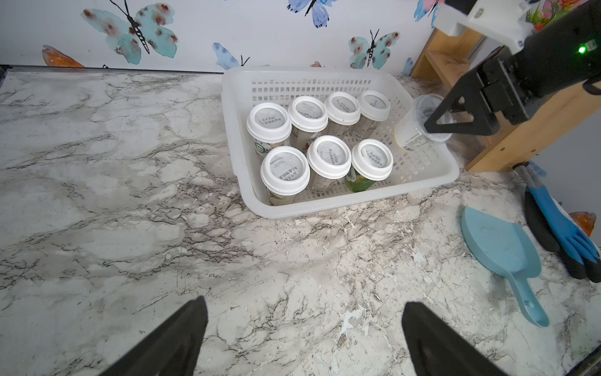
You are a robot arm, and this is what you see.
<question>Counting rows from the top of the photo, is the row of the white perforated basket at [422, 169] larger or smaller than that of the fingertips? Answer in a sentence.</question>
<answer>The row number is smaller for the white perforated basket at [422, 169].</answer>
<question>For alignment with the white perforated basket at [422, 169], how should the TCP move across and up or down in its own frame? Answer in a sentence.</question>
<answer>It's 21 cm to the right and 4 cm down in the gripper's frame.</answer>
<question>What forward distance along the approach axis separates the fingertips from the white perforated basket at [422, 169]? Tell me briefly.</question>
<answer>28 cm forward.</answer>
